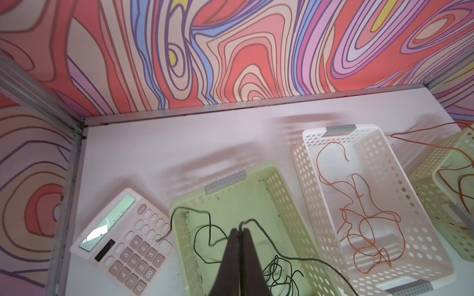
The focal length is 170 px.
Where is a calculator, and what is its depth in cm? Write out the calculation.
Pixel: (120, 244)
Edge pixels: (96, 216), (165, 266)
Size in pixels = sqrt((165 - 96)^2 + (266 - 216)^2) = 85 px
Actual size ≈ 14.5 cm
Distance from the camera = focal length * actual size / size in pixels = 170 * 14.5 / 85 = 29.0 cm
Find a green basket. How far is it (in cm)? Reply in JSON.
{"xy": [250, 194], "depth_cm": 37.5}
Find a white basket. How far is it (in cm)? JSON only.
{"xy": [423, 267], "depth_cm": 31.4}
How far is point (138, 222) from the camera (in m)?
0.305
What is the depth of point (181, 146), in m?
0.407
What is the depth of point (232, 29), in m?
0.330
